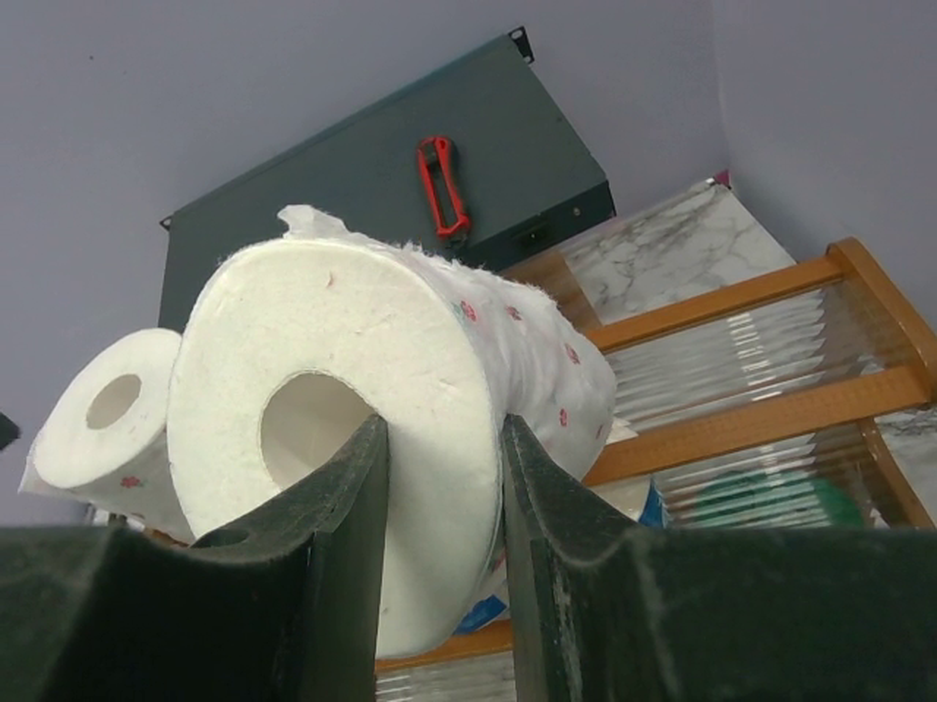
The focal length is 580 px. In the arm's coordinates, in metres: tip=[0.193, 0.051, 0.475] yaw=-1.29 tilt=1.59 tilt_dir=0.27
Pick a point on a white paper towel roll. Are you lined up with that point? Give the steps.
White paper towel roll: pixel (98, 446)
Spot straight below the gripper: (448, 430)
Error right in the picture ≈ -0.242 m
Error up in the picture ≈ 0.089 m, after correcting for the viewing angle (in raw pixels, the point is below the landing spot)
Picture right, in the arm's axes = (cos(yaw), sin(yaw)) = (cos(-1.29), sin(-1.29)) = (0.277, -0.961)
Picture up, in the arm's axes = (-sin(yaw), cos(yaw)) = (0.961, 0.277)
Move = error right × picture right + error up × picture up = -0.242 × (0.277, -0.961) + 0.089 × (0.961, 0.277) = (0.018, 0.257) m
Goal = tip + move = (0.193, 0.051) + (0.018, 0.257) = (0.211, 0.308) m
Distance to move = √(0.018² + 0.257²) = 0.258 m
Lined up (within 0.02 m)? 0.258 ≥ 0.02, so no
